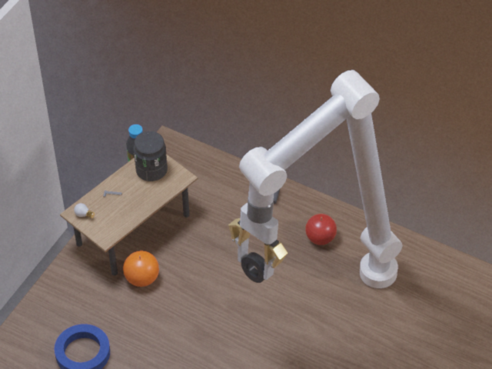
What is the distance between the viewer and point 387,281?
313.4 centimetres

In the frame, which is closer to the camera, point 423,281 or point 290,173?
point 423,281

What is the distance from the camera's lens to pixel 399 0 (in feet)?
15.20

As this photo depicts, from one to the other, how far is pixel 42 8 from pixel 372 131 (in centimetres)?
213.4

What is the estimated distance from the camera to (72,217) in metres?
3.13

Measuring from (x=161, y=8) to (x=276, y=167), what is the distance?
6.759 feet

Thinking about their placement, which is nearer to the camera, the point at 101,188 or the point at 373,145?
the point at 373,145

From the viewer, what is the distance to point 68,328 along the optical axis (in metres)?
3.07

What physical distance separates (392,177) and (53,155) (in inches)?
38.73

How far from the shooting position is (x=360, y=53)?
4.49m

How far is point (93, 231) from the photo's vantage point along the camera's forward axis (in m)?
3.11

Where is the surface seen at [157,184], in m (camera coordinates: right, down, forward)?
(-0.194, -0.001, 3.190)

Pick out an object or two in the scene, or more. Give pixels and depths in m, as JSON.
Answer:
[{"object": "jar", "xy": [150, 156], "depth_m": 3.128}]

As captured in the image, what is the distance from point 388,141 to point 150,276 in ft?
4.36

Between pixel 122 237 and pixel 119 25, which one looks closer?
pixel 122 237

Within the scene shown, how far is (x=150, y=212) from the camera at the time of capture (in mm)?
3140

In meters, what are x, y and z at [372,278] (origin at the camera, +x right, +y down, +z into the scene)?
(0.270, 0.201, 3.129)

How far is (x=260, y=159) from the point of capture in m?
2.67
